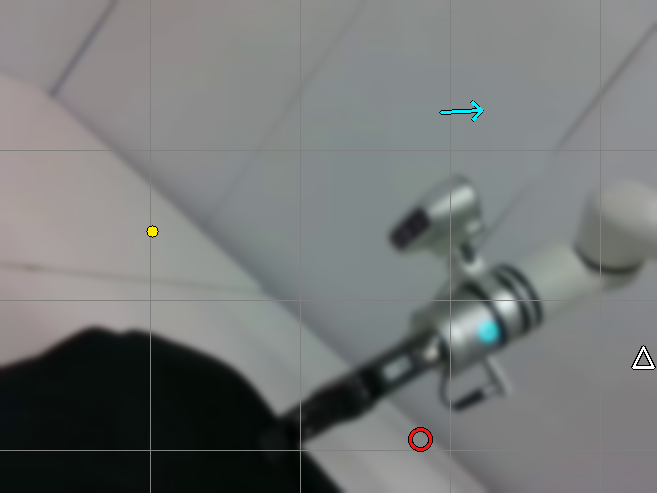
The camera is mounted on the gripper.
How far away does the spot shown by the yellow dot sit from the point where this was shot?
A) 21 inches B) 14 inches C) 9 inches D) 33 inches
D
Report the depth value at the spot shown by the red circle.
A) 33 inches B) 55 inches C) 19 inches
A
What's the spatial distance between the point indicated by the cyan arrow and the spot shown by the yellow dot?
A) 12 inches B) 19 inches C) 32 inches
B
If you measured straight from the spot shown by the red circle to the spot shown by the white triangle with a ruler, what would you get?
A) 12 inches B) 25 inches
A
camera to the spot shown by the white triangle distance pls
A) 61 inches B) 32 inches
B
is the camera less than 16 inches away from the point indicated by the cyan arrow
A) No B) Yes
A
